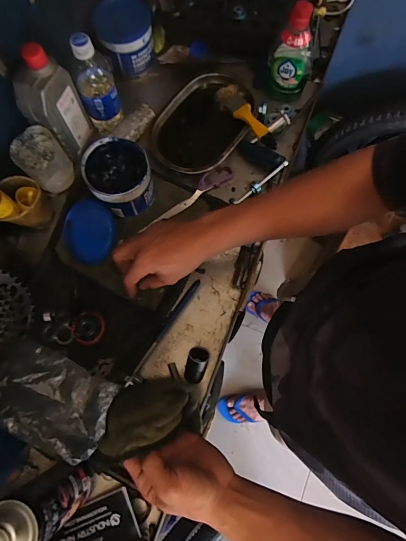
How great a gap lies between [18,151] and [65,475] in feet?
1.558

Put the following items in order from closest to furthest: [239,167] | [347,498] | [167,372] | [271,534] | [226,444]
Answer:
1. [271,534]
2. [347,498]
3. [167,372]
4. [239,167]
5. [226,444]

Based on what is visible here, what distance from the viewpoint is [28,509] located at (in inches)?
13.05

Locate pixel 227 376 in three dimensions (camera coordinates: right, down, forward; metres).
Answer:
(0.099, 0.424, 1.315)

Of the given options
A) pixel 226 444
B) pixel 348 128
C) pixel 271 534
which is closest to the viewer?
pixel 271 534

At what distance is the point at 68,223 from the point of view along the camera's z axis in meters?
0.558

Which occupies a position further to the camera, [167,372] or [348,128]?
[348,128]

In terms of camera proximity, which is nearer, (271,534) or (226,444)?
(271,534)

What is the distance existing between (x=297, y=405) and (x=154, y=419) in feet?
0.612

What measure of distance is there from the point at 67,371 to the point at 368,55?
115.0 centimetres

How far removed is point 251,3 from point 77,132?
0.414m

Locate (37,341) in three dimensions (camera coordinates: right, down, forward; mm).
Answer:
(-257, 110, 513)

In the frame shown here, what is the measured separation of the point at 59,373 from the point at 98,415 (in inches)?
3.44

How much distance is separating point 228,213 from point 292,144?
0.264 meters

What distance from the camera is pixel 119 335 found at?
52.5 cm

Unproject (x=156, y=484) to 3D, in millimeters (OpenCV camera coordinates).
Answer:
(-49, 223, 344)

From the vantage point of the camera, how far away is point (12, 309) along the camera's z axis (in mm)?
479

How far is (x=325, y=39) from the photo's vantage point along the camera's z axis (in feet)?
2.158

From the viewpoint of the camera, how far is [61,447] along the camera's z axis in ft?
1.445

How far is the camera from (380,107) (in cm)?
112.4

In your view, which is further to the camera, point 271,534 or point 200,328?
point 200,328

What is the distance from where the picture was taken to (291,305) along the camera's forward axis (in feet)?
1.635

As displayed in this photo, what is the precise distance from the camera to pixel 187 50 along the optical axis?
2.182 ft
